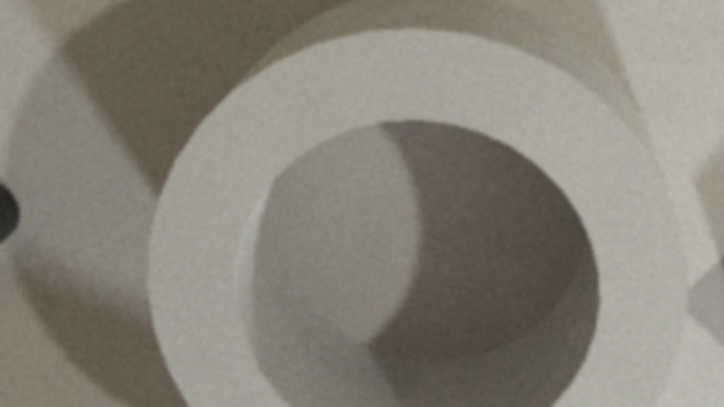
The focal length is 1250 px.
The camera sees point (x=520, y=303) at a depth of 30.8 cm.
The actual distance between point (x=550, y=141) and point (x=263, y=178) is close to 5.8 cm.
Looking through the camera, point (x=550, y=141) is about 24.4 cm away.
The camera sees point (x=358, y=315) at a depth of 31.4 cm.
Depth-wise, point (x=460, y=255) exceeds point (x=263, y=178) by 5.2 cm.
